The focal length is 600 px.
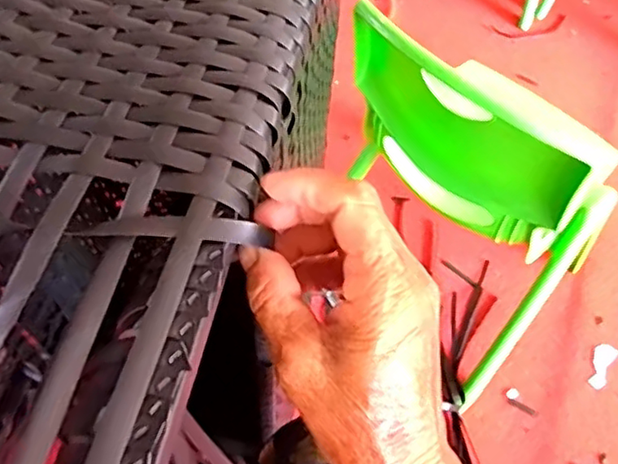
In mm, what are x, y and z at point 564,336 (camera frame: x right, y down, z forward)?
(386, 155, 927)

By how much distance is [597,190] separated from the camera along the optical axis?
29.56 inches

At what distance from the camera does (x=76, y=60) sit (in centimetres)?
26.4

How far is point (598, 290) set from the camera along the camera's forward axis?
975 mm

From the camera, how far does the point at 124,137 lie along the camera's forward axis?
9.53 inches

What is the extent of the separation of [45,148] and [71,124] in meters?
0.01

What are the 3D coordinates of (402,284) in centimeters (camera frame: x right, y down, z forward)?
(3.3, 1.8, 21.7)

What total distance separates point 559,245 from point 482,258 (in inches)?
9.07

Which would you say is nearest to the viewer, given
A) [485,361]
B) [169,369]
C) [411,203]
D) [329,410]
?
[169,369]

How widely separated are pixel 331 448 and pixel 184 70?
16.4 cm

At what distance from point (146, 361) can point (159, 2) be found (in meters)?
0.18

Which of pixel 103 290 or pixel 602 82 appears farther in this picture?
pixel 602 82

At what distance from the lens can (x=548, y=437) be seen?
0.86m

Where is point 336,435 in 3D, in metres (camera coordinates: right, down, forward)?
(0.010, 0.070, 0.224)

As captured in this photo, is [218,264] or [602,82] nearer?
[218,264]

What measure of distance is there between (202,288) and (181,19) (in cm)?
13.9

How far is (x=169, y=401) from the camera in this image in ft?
0.65

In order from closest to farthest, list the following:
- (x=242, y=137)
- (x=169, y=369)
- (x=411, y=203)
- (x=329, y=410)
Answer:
(x=169, y=369)
(x=329, y=410)
(x=242, y=137)
(x=411, y=203)

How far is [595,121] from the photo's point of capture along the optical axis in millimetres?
1177

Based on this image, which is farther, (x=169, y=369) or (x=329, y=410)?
(x=329, y=410)

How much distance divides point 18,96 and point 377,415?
191 mm

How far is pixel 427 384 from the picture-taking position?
0.743 feet

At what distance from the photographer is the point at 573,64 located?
1257 millimetres
